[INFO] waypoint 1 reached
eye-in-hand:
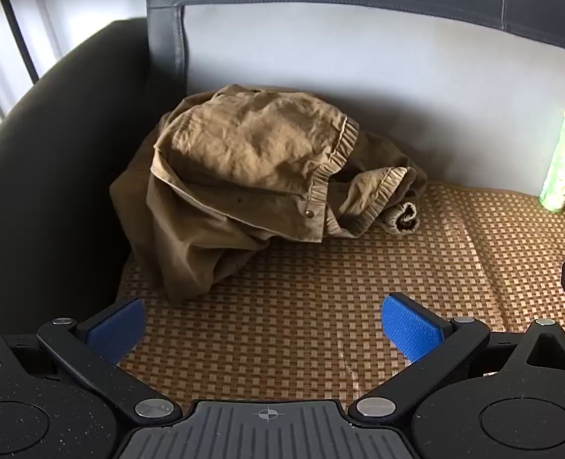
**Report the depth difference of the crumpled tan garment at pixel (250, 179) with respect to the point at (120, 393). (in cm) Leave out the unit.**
40.0

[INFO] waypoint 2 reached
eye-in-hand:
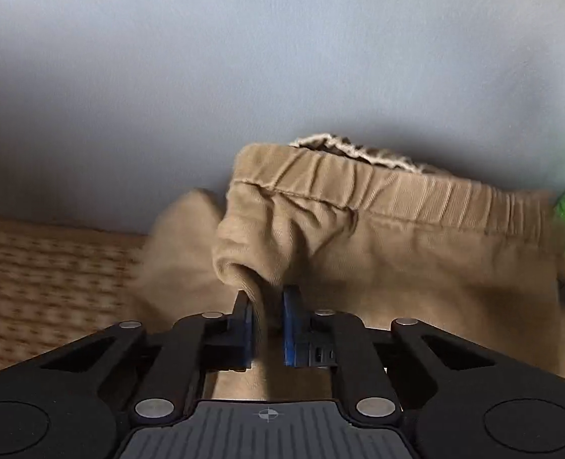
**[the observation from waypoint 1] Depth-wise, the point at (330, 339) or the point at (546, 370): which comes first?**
point at (546, 370)

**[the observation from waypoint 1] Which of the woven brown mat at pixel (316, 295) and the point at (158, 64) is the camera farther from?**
point at (158, 64)

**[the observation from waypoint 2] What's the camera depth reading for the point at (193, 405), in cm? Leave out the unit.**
6.7

